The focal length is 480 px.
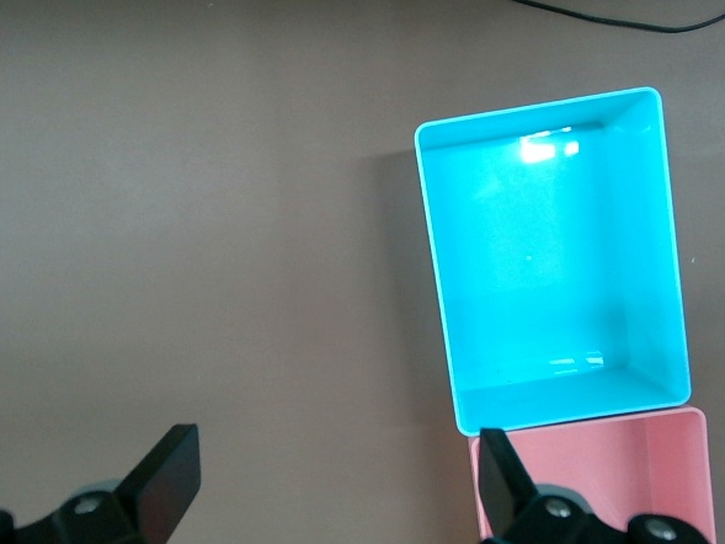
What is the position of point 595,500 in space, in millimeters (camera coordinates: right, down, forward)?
(287, 282, 579)

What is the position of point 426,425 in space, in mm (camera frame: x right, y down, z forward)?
(79, 189, 589)

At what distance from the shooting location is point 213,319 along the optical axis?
1.934ft

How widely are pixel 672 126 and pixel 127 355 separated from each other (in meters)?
0.713

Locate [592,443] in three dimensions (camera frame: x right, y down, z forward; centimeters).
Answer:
(28.1, 21.0, 57.3)

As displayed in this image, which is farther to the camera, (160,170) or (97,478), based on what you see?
(97,478)

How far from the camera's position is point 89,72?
0.569 metres

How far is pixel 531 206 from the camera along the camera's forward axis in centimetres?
55.7

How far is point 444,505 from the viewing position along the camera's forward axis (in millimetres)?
597

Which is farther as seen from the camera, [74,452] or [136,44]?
[74,452]

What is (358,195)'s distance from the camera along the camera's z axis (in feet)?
1.858

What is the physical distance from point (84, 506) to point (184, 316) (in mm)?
509

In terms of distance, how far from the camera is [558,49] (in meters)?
0.539

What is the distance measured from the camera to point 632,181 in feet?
1.662

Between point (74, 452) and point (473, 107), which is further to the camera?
point (74, 452)

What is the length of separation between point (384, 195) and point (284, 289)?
0.166 m

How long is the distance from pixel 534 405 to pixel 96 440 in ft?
1.765

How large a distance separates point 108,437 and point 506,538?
2.109 ft

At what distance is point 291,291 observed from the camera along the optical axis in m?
0.581

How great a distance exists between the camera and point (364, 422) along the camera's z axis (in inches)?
23.32

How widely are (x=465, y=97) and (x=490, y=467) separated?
0.498m
